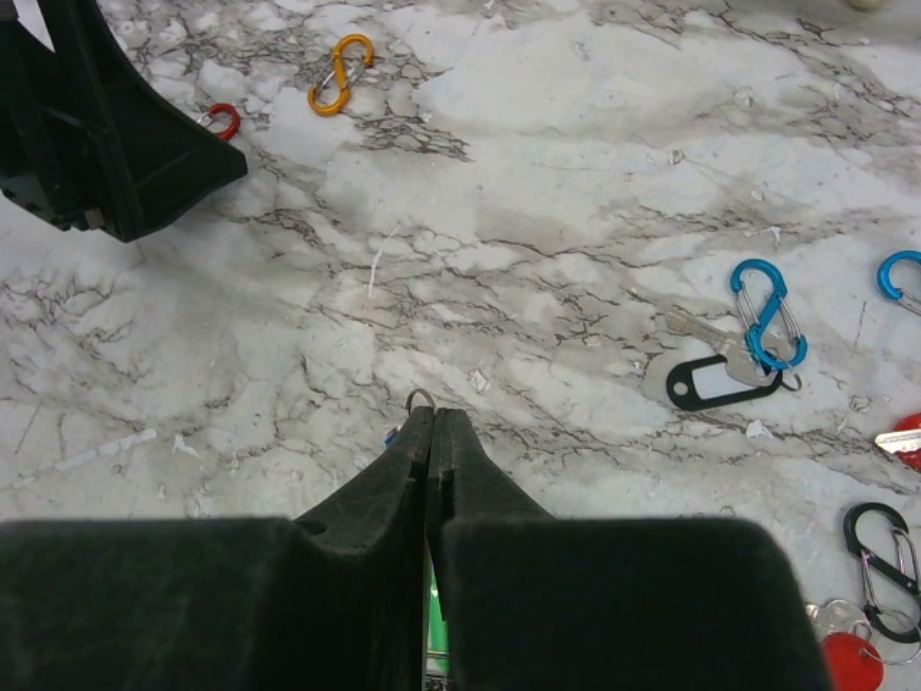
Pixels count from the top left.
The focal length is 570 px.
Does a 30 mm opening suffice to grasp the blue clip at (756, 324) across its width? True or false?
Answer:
true
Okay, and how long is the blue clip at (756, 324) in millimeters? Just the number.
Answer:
52
